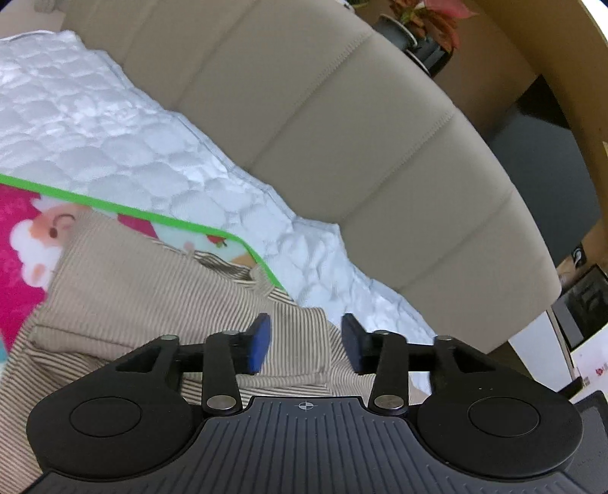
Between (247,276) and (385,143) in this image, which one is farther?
(385,143)

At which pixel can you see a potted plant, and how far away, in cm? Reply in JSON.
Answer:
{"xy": [425, 27], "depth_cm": 41.1}

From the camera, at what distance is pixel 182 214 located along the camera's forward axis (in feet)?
1.026

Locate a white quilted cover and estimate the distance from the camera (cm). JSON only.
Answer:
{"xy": [113, 144], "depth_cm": 29.5}

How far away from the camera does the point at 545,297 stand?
49.2 cm

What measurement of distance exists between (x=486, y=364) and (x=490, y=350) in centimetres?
69.8

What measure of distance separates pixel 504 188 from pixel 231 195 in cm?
46.8

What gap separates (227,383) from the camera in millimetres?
69

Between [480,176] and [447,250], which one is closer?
[480,176]

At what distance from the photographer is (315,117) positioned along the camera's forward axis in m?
0.410

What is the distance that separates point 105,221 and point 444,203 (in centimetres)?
47.7

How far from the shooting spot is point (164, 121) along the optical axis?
386mm

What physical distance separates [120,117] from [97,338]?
34.3 centimetres

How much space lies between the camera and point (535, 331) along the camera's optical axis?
0.636m

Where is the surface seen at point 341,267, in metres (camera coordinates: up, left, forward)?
(-0.026, -0.059, 0.449)

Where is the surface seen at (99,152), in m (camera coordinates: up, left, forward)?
(0.123, 0.255, 0.273)

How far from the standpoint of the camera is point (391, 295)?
52.3 centimetres

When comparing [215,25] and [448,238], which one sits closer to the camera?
[215,25]

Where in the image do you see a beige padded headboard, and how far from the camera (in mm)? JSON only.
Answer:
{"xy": [361, 151], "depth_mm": 426}

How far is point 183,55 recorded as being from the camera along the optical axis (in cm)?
37.7
